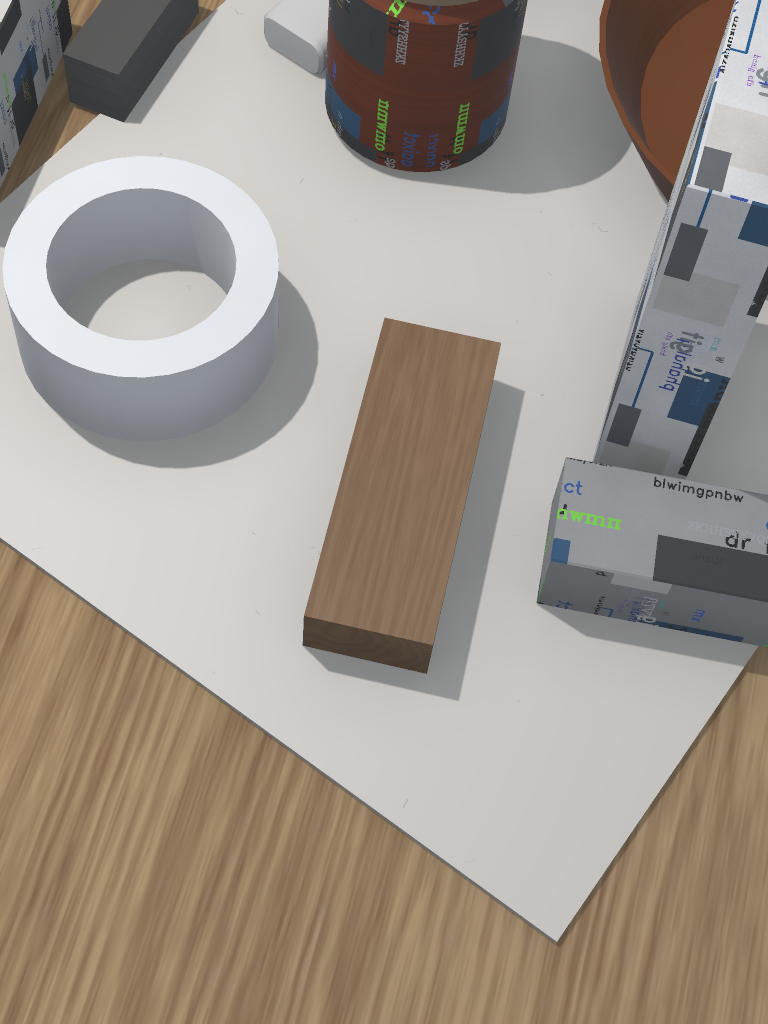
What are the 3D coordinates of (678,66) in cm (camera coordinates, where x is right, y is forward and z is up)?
(14.1, 79.6, 21.4)

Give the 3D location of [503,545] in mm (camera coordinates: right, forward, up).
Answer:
(48, 671, -14)

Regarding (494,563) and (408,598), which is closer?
(408,598)

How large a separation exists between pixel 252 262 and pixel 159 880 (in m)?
0.246

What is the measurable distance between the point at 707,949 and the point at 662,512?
163 millimetres

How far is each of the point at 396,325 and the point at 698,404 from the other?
135 millimetres

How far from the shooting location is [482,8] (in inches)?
26.58

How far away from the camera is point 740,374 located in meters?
0.718

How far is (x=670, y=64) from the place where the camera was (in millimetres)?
796

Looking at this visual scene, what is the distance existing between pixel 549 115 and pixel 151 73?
7.37 inches

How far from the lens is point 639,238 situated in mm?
750

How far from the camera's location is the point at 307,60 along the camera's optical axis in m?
0.778

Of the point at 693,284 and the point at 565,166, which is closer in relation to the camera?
the point at 693,284

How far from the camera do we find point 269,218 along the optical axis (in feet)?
2.436

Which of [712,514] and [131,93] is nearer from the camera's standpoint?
[712,514]

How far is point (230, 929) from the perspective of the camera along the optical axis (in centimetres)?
59.3

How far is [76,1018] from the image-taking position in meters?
0.575
